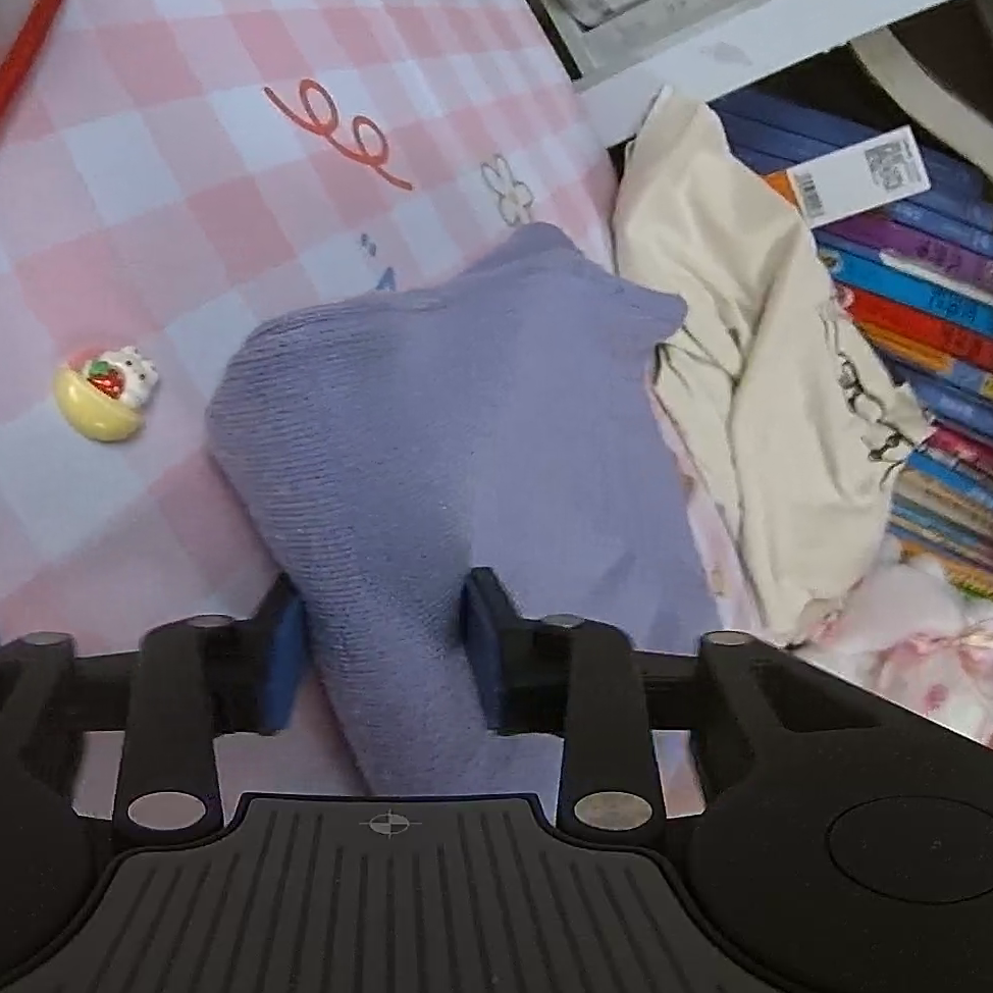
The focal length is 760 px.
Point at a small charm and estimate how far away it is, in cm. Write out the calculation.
Position in the image: (105, 396)
Opposite edges: (95, 355), (124, 440)
Size in pixels = sqrt((124 - 95)^2 + (440 - 355)^2) = 90 px
Physical size: about 1.8 cm
Distance from the camera = focal length * physical size / size in pixels = 760 * 1.8 / 90 = 15.2 cm
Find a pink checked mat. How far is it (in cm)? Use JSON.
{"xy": [238, 8], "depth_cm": 21.2}
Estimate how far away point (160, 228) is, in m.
0.169
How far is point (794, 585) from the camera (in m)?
0.438
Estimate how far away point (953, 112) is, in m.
0.355
